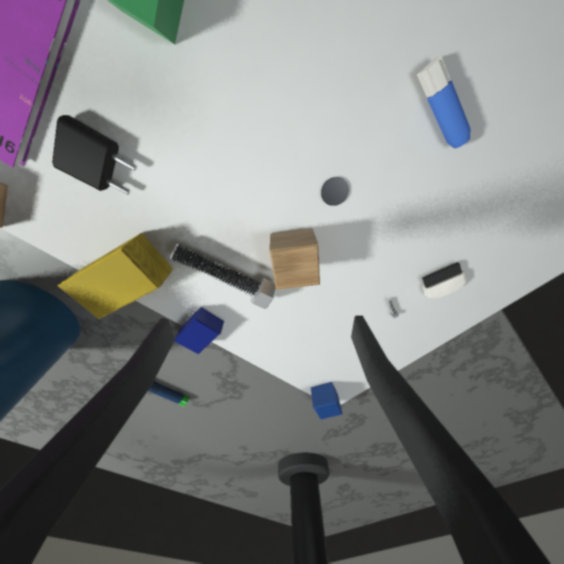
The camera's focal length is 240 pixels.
[request] Find the distance between the block @ (295, 259) and the camera.
[reply] About 180mm.
[request] i need the depth for the spot at pixel (144, 187)
[reply] Roughly 185mm from the viewpoint.
[request] Tell me how far it is between the coin @ (334, 191) and the plug @ (87, 154).
[reply] Approximately 171mm.
[request] Please report the distance between the lens and the bolt @ (229, 277).
[reply] Around 209mm.
[request] Report the depth value at the spot at pixel (524, 274).
[reply] Roughly 233mm from the viewpoint.
[request] How far into the scene is the coin @ (334, 191), counting from the camera?
[reply] 188mm or so.
[request] Need the closer of the spot at pixel (503, 274) and the spot at pixel (432, 169) to the camera.
[reply] The spot at pixel (432, 169) is in front.
[request] distance from camera to the plug @ (87, 154)?
[reply] Roughly 161mm from the viewpoint.
